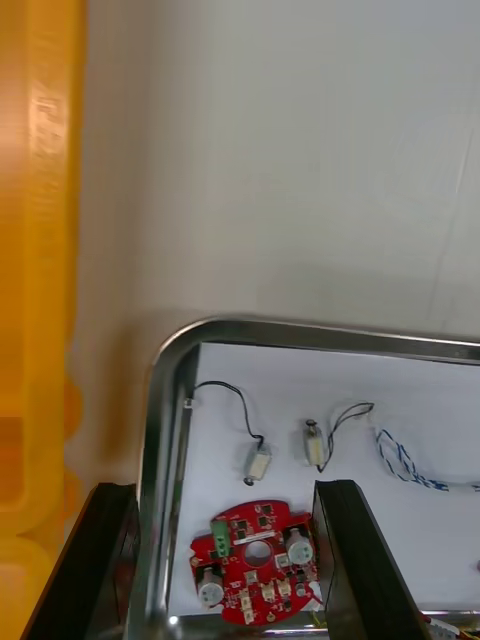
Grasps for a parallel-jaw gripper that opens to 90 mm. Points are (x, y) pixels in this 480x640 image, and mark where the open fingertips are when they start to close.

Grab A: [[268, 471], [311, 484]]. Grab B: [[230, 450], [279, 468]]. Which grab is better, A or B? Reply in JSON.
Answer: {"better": "B", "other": "misses"}

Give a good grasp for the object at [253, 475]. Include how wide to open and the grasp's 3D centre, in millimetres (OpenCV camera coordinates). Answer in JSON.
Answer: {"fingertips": [[232, 449], [279, 466]], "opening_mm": 34, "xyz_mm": [16, 95, 252]}

